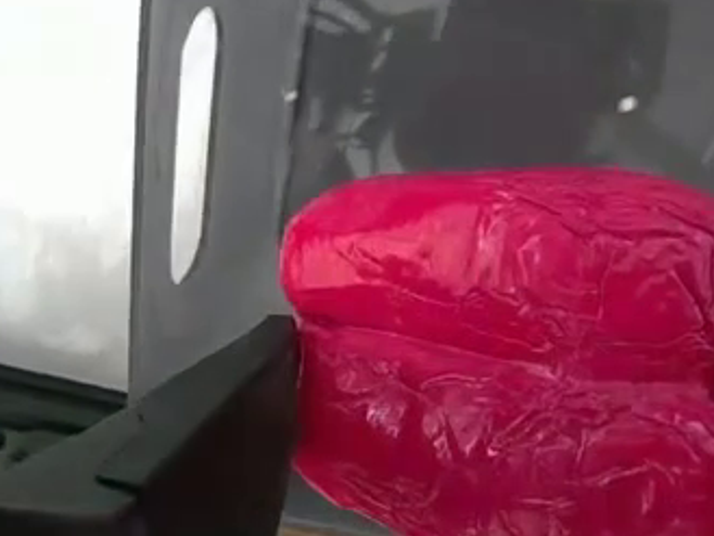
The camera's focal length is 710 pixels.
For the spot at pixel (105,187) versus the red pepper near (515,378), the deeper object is the spot at pixel (105,187).
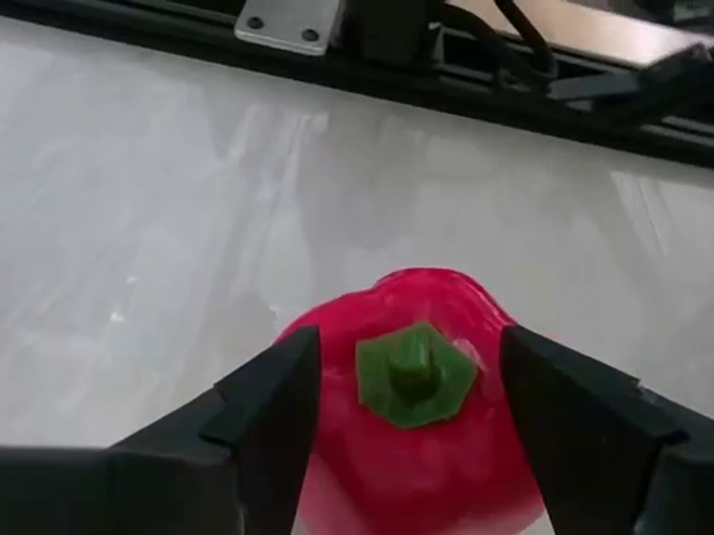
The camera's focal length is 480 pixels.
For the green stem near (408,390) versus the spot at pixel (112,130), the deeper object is the spot at pixel (112,130).
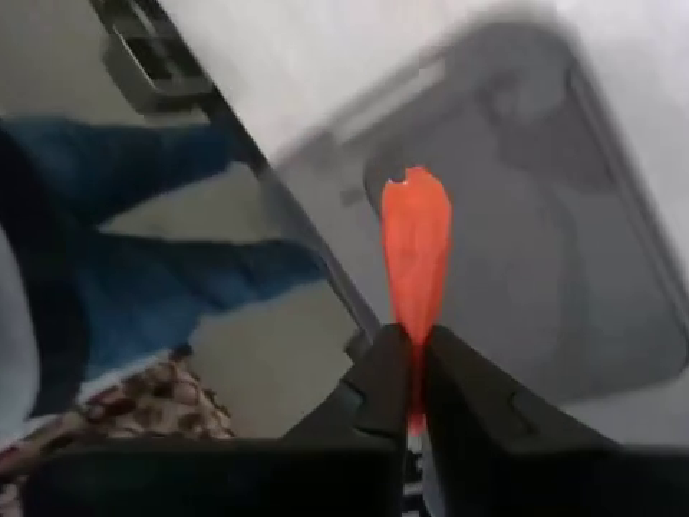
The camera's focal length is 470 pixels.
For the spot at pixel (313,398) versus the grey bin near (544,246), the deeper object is the spot at pixel (313,398).
